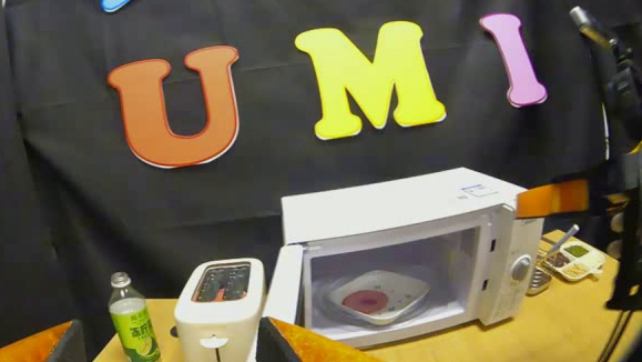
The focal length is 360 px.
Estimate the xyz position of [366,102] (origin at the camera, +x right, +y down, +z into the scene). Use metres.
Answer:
(0.113, -0.196, 0.798)

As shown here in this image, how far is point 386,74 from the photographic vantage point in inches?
31.55

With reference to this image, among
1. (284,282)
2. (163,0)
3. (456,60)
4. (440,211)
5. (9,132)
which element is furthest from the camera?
(456,60)

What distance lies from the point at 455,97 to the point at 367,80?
24.0 centimetres

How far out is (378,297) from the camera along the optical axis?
1.918 ft

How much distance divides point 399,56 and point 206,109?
483 mm

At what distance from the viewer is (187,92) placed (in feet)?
2.314

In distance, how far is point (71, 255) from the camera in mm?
670

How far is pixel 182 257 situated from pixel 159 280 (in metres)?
0.094

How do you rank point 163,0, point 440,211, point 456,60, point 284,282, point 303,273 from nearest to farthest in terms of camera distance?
point 284,282, point 303,273, point 440,211, point 163,0, point 456,60

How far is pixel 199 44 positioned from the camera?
2.308ft

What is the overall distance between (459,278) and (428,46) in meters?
0.602

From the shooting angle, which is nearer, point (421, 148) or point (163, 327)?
point (163, 327)

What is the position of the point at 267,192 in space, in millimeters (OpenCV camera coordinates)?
(-115, 29, 766)

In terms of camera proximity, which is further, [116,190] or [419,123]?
[419,123]

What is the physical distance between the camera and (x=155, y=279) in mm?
732

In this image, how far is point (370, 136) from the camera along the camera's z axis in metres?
0.809

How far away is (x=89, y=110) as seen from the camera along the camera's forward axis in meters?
0.640

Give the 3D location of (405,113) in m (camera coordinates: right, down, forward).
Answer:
(0.209, -0.171, 0.817)

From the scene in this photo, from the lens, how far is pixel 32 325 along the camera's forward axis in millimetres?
546

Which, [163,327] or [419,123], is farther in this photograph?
[419,123]

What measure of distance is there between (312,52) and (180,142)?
37.8 centimetres

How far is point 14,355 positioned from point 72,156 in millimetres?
719
